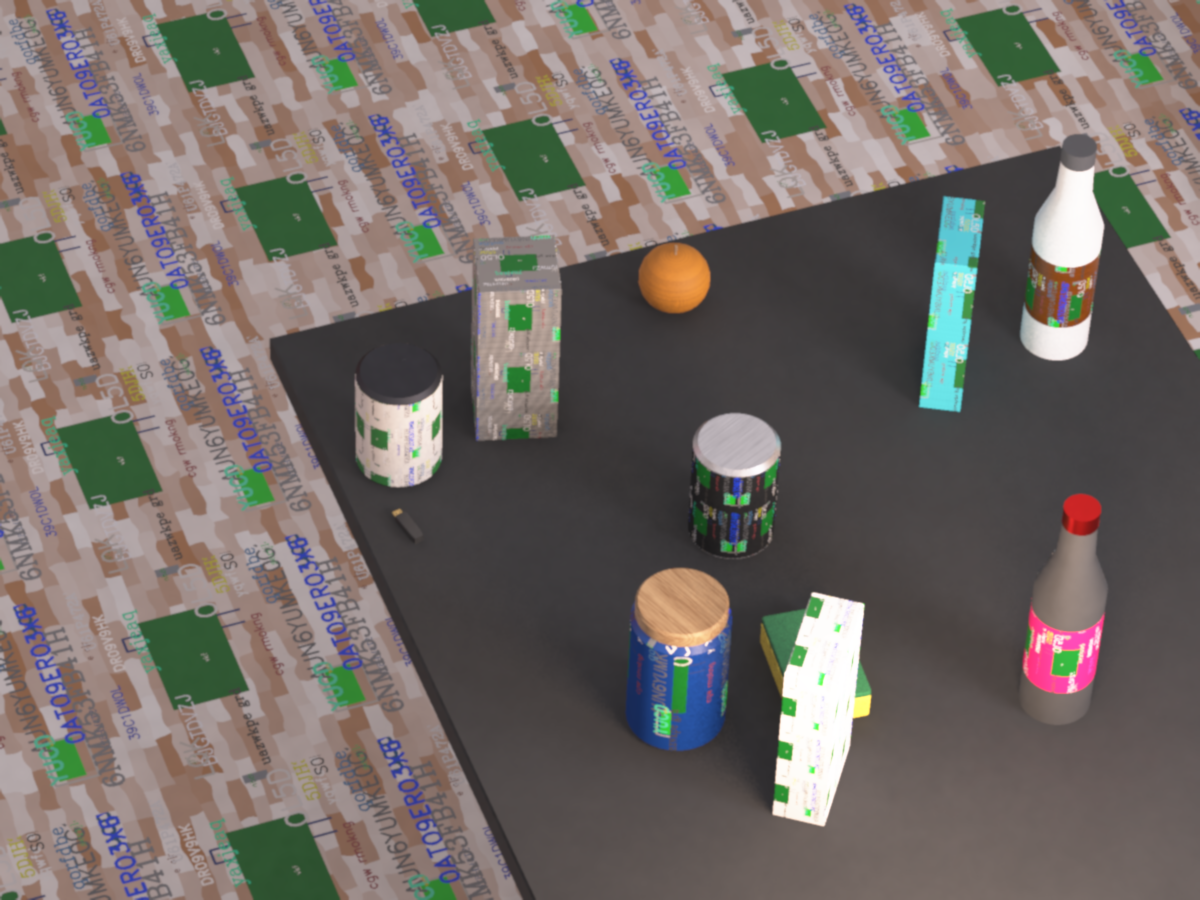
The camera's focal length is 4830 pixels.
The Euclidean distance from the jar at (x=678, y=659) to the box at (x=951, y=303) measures 47 cm.
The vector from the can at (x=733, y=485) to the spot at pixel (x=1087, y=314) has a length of 42 cm.
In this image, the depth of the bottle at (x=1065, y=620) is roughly 391 cm.
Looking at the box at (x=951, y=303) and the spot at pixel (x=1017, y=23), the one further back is the spot at pixel (x=1017, y=23).
